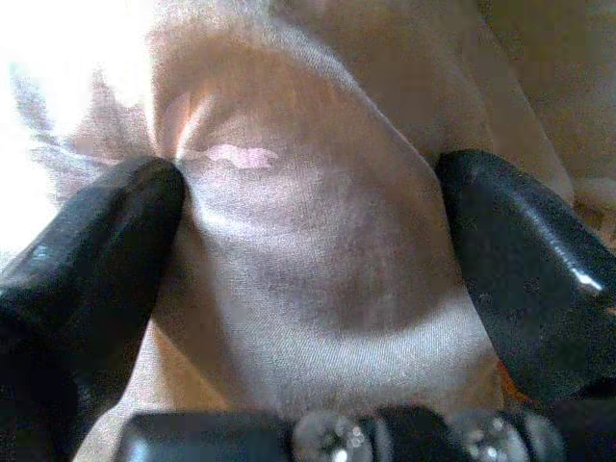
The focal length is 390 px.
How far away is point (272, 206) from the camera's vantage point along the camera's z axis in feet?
0.258

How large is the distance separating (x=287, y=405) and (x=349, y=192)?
0.048 m

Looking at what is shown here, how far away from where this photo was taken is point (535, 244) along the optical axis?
6.4 centimetres

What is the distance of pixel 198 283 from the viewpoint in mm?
86

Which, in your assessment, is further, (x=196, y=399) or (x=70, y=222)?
(x=196, y=399)

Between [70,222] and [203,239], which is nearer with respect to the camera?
[70,222]

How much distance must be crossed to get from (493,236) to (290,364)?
0.164ft

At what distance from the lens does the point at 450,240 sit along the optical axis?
0.091m

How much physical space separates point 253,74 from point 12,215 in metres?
0.072

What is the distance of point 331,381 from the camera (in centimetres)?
8.2

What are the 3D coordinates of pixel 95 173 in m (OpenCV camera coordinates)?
(-0.052, -0.013, 0.092)

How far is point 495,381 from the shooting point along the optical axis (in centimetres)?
8.6

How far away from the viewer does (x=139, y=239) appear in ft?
0.232

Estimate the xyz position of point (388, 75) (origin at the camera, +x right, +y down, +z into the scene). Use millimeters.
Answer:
(16, -32, 80)

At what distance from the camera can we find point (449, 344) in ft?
0.273

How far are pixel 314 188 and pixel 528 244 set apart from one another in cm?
4.0

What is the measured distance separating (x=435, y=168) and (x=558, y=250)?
1.50 inches

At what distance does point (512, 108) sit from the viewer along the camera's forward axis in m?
0.107

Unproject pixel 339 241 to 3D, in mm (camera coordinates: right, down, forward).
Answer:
(6, 3, 78)

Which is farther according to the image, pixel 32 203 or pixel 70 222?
pixel 32 203

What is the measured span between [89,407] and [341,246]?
5.2cm
